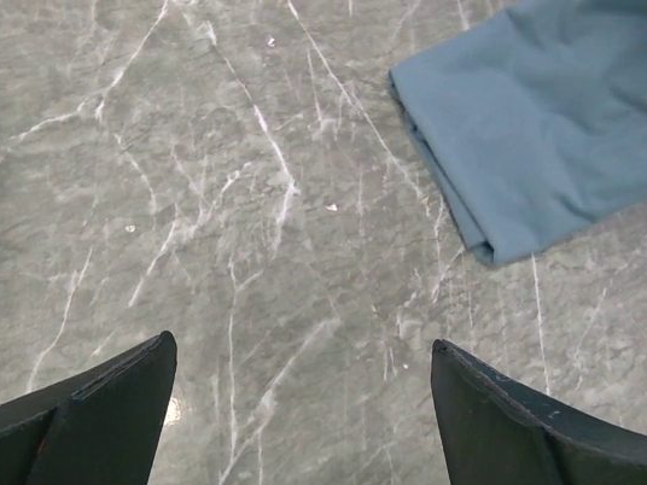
### Estimate the straight-line distance from the gripper tips to the cloth near column 557, row 115. (in inches) Roughly is fine.
17

